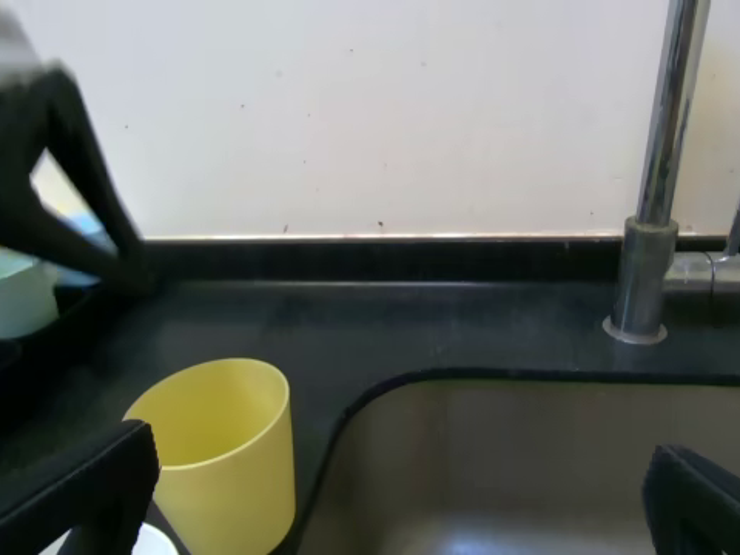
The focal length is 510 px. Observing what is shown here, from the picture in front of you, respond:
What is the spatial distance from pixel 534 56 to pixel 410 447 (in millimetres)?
328

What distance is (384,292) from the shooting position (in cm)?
49.0

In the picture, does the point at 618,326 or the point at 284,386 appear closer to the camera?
the point at 284,386

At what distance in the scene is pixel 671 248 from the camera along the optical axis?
347 millimetres

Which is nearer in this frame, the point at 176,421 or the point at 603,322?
the point at 176,421

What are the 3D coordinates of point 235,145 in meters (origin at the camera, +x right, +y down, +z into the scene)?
(-0.128, -0.126, 0.490)

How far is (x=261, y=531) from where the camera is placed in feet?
0.780

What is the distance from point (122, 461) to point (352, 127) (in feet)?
1.349

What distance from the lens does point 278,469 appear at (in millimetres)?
235

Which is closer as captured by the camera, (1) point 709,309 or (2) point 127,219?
(2) point 127,219

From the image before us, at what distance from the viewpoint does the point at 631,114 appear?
1.365ft

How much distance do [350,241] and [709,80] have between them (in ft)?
1.113

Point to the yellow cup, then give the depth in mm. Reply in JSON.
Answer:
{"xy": [224, 440], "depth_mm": 275}

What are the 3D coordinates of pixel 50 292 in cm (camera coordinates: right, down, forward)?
(-27.4, 1.3, 44.7)

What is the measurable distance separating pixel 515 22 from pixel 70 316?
0.440 m

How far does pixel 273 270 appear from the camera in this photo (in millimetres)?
524

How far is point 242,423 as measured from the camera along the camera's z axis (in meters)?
0.275

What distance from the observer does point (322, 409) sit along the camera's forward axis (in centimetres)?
35.0
